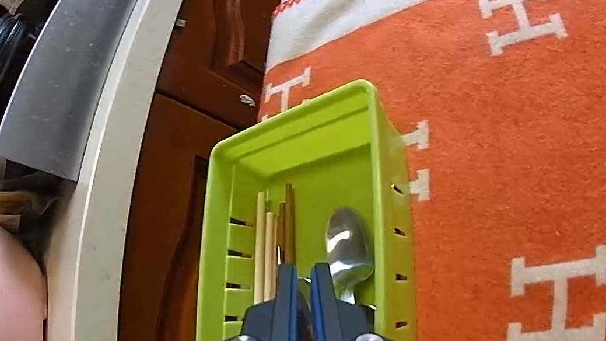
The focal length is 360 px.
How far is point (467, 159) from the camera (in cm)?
16.0
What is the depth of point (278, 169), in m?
0.237
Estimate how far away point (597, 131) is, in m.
0.117
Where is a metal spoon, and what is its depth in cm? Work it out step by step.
Pixel: (350, 258)
Edge pixels: (342, 208), (355, 285)
Apparent span = √((355 − 342)² + (285 − 208)²) = 78 px
Actual span ≈ 4.1 cm
Distance from the camera = focal length × actual span / apparent span = 360 × 4.1 / 78 = 18.9 cm
